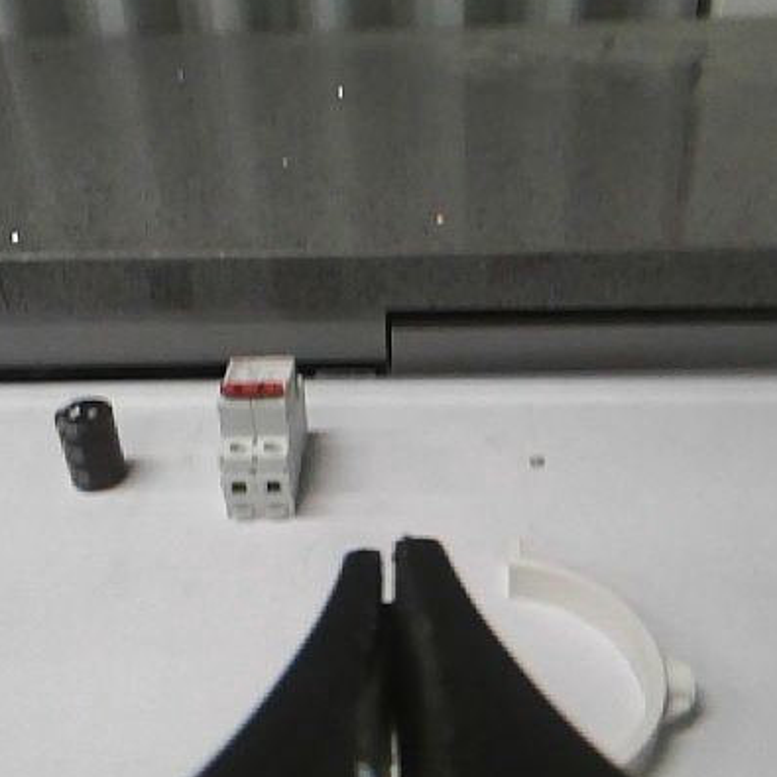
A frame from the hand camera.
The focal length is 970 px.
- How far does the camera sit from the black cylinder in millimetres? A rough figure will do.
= 509
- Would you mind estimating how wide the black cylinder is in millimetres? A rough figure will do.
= 28
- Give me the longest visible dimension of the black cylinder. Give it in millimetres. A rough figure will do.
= 51
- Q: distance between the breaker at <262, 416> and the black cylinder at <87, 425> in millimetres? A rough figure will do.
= 97
